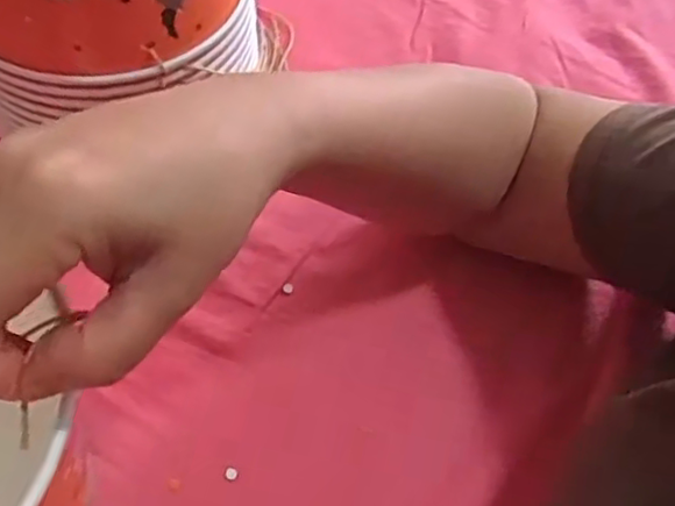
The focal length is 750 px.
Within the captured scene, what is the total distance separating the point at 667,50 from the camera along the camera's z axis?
517mm

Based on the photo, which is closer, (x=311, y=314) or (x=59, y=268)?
(x=59, y=268)

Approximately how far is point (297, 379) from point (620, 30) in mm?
337

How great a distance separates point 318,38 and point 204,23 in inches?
6.04

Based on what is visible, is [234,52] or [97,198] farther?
[234,52]

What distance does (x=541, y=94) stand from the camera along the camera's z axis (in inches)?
14.84

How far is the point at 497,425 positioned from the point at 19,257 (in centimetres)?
25.2

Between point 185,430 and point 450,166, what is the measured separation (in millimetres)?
178

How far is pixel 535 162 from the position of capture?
369mm

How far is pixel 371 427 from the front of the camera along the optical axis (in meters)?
0.37

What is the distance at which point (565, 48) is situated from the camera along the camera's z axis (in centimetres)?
49.9

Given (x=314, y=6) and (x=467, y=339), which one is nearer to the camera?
(x=467, y=339)

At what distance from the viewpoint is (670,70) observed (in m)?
0.50

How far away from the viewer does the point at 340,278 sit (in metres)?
0.41

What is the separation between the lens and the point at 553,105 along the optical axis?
37.8 cm

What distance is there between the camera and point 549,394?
36.9cm

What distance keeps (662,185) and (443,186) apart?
94 millimetres

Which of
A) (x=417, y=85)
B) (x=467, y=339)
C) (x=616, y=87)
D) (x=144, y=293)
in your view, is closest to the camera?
(x=144, y=293)

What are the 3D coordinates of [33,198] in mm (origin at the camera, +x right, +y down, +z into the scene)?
(-76, -14, 184)

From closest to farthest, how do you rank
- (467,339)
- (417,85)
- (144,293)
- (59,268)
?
(59,268) < (144,293) < (417,85) < (467,339)

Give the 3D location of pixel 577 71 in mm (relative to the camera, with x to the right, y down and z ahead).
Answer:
(158, -119, 489)

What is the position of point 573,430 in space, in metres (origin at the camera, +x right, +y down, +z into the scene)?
(0.111, 0.084, 0.360)

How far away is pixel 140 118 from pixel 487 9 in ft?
1.22
